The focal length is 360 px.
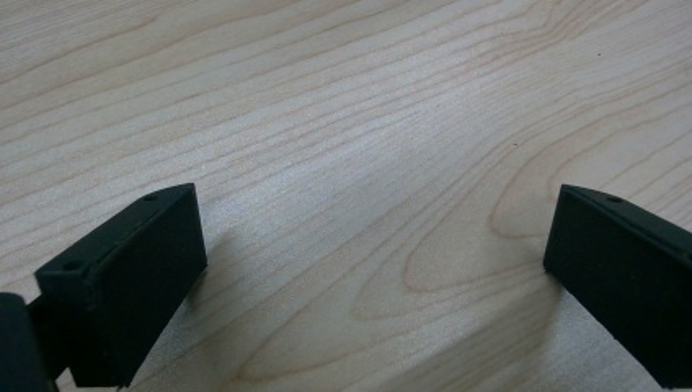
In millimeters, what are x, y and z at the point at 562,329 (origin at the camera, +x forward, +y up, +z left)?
(71, -27, -44)

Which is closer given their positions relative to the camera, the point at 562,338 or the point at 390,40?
the point at 562,338

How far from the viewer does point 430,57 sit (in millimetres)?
102

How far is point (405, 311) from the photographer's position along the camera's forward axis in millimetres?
73

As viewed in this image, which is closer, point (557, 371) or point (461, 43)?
point (557, 371)

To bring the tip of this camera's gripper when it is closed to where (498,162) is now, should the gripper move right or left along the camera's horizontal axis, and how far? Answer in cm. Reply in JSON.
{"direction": "right", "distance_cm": 2.8}

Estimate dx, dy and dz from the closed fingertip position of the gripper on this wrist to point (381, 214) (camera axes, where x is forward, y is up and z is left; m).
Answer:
(-0.030, -0.002, 0.002)

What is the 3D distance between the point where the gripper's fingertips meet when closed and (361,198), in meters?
0.029

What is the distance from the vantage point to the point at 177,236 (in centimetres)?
6.3

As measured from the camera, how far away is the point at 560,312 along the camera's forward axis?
0.239ft

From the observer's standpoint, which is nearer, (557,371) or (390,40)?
(557,371)

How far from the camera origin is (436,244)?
79 mm

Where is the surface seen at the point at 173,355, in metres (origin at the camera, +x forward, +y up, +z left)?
(0.069, -0.031, 0.033)

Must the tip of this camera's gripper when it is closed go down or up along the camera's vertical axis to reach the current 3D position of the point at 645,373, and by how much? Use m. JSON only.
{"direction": "down", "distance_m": 0.032}

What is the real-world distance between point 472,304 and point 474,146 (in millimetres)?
39

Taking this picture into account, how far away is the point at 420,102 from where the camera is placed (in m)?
0.095

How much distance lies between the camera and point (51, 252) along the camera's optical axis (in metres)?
0.076

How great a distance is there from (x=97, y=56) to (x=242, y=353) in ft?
0.303

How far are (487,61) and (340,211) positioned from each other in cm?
6.3

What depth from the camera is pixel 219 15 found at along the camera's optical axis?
108mm

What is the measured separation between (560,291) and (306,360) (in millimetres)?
55

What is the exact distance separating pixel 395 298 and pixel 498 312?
0.021 meters

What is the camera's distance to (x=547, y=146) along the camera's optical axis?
9.0cm

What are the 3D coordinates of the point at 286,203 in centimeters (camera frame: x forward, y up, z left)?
(8.2, -0.1, 1.4)

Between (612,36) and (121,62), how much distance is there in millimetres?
145
